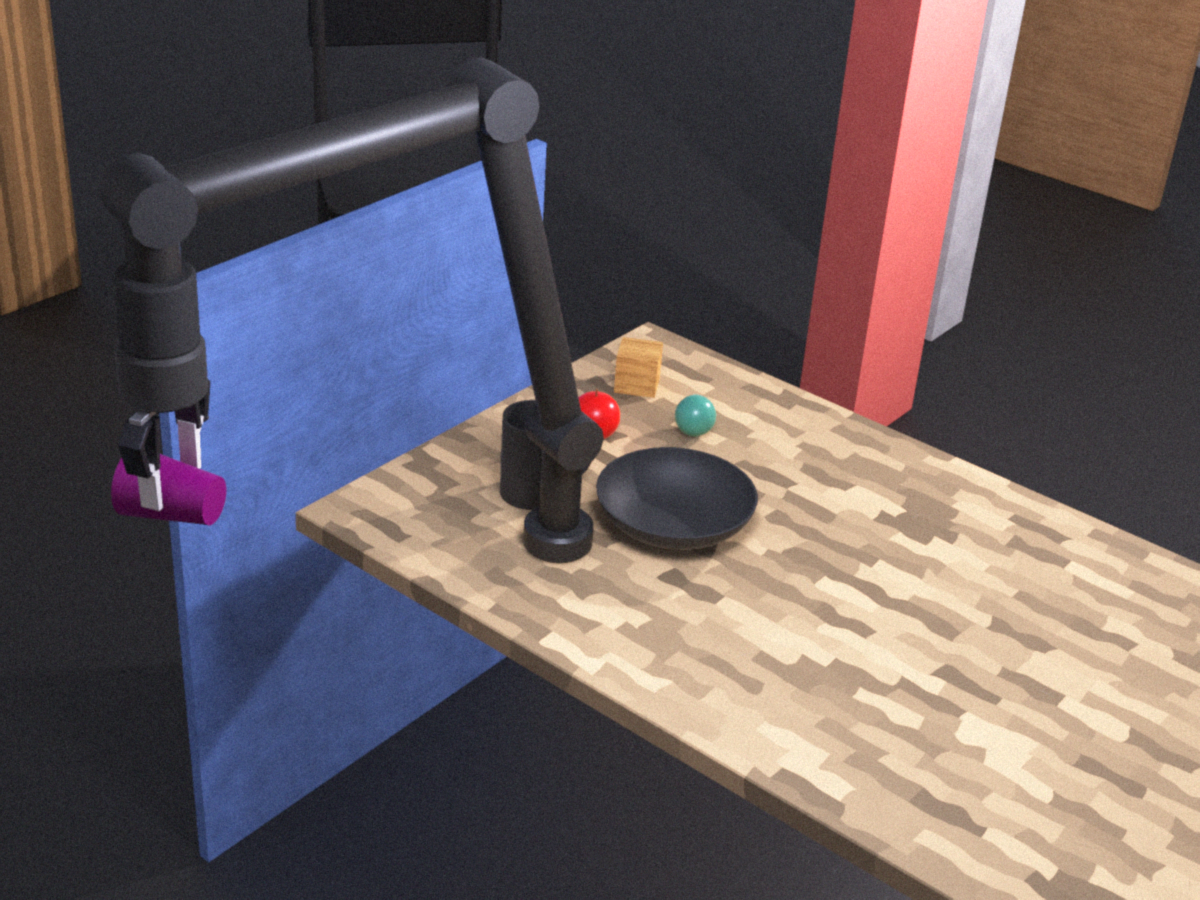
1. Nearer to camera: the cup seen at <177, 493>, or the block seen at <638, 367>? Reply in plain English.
Looking at the cup seen at <177, 493> and the block seen at <638, 367>, the camera sits closer to the cup.
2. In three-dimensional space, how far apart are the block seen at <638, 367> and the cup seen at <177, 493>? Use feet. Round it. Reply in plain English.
From the block seen at <638, 367> to the cup seen at <177, 493> it is 3 ft.
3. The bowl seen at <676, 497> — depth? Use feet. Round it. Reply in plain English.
The bowl seen at <676, 497> has a depth from the camera of 7 ft.
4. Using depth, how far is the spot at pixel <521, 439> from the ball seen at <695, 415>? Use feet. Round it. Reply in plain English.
Going straight from the spot at pixel <521, 439> to the ball seen at <695, 415> covers 1 ft.
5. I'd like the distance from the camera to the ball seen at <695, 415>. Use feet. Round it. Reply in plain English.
The estimated depth of the ball seen at <695, 415> from the camera is 7 ft.
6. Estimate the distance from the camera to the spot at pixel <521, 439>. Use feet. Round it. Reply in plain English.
The distance from the camera to the spot at pixel <521, 439> is 7 ft.
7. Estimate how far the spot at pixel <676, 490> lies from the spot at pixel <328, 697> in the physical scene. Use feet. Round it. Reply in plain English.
Between the spot at pixel <328, 697> and the spot at pixel <676, 490>, the distance is 3 ft.
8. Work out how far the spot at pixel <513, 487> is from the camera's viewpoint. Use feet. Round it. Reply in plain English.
Looking through the camera, the spot at pixel <513, 487> is about 7 ft away.
